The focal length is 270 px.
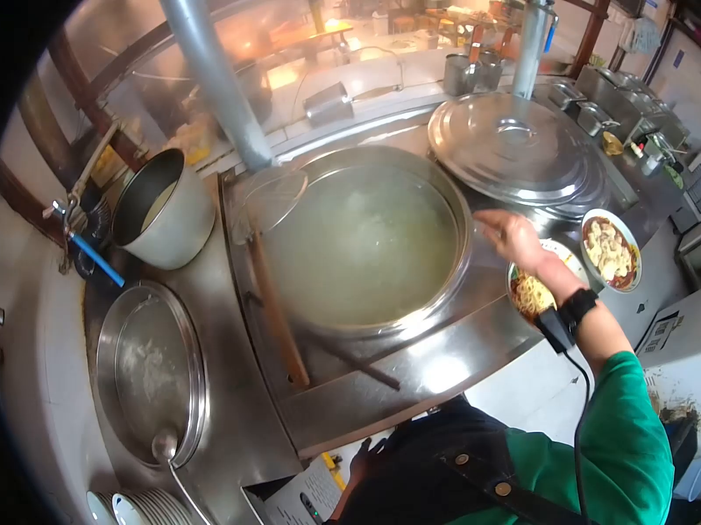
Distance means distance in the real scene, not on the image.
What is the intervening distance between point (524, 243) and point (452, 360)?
0.268 m

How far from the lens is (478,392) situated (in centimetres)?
112.2

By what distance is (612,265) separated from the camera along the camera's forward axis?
40.0 cm

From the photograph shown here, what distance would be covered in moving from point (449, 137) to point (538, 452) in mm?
734

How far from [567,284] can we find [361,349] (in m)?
0.408

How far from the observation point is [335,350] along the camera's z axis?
0.543 metres

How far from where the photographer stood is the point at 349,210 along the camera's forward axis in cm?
78.4

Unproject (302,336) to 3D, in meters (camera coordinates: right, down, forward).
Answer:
(-0.107, 0.159, 0.566)

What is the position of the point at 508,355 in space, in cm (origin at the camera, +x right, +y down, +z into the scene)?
(32.9, 19.8, 47.6)

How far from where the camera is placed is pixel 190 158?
82.4 centimetres

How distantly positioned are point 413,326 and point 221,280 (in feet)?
1.494

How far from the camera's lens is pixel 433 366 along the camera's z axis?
0.465 m

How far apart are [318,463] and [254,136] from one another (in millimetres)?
1228

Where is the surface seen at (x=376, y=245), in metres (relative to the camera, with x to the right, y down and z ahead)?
(0.072, -0.048, 0.753)

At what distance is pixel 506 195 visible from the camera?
0.539 meters

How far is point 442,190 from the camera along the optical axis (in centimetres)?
67.5

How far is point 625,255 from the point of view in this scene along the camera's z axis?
0.405m

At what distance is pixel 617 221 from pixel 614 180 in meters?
0.335
